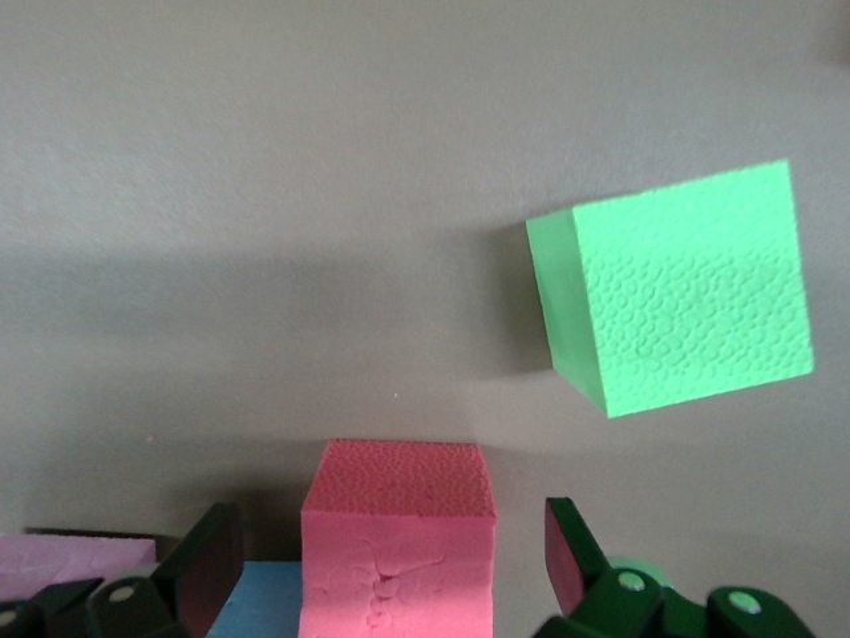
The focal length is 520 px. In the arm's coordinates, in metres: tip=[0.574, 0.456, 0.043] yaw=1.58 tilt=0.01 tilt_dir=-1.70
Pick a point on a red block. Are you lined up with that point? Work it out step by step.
Red block: at (395, 538)
Where the gripper would land: (394, 508)
Offset right in the image ≈ 0.002 m
Offset up in the image ≈ -0.001 m
Image right, in the arm's axes = (cos(yaw), sin(yaw)) = (cos(1.58), sin(1.58)) = (-0.009, 1.000)
Image up, in the arm's axes = (-sin(yaw), cos(yaw)) = (-1.000, -0.009)
Move = offset right × image right + offset up × image up = 0.002 × (-0.009, 1.000) + (-0.001) × (-1.000, -0.009) = (0.001, 0.002) m
Goal = tip + move = (0.574, 0.456) + (0.001, 0.002) = (0.575, 0.458) m
Length of the move = √(0.001² + 0.002²) = 0.002 m
Lined up (within 0.02 m)? 0.002 < 0.02, so yes
